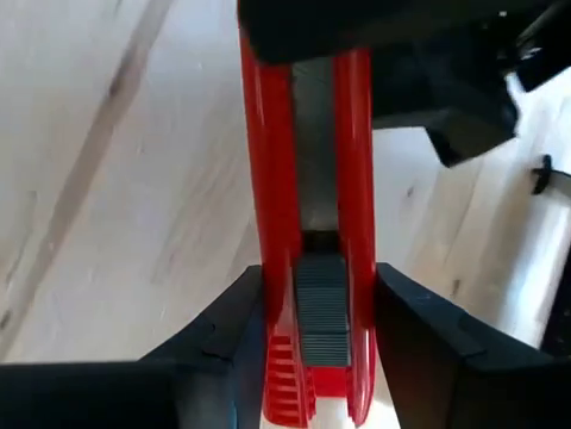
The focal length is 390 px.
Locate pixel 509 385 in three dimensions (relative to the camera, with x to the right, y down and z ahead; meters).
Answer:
(0.029, 0.022, 0.049)

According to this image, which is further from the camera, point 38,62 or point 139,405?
point 38,62

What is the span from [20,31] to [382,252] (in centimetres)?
22.9

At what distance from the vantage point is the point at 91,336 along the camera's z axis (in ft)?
0.582

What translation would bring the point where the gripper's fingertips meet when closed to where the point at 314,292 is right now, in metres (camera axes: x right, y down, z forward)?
(-0.004, -0.001, -0.016)

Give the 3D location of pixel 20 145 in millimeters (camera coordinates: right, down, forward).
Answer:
(-106, -28, 154)

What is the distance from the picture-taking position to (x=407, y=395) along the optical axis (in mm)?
80

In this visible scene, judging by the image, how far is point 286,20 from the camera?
6.2cm

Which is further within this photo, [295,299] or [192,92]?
[192,92]

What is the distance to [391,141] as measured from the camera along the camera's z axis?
0.846 ft

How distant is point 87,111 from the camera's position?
0.541 ft

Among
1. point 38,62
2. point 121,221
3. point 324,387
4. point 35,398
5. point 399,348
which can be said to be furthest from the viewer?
point 121,221

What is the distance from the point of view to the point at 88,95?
16.4 cm

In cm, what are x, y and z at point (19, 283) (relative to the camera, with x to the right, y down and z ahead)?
(-11.1, 2.9, 16.0)

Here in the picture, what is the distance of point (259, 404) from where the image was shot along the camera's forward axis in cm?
8.7

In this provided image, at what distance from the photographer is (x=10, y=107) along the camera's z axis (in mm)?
151

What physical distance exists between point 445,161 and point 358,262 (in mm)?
112

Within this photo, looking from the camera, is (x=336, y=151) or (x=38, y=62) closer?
(x=336, y=151)

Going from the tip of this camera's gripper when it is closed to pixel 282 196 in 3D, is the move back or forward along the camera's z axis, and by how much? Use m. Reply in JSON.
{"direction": "back", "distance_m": 0.019}

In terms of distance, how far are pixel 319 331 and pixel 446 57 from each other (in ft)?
0.286

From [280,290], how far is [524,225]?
348mm

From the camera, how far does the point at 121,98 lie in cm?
17.1

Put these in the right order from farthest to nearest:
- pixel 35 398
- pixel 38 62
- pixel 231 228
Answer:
pixel 231 228
pixel 38 62
pixel 35 398

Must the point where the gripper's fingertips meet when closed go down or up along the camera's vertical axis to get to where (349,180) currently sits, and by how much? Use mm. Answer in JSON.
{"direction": "up", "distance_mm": 27}

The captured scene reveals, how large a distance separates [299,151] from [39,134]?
0.410ft

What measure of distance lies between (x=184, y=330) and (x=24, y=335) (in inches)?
5.40

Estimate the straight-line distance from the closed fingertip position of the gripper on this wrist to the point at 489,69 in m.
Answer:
0.083
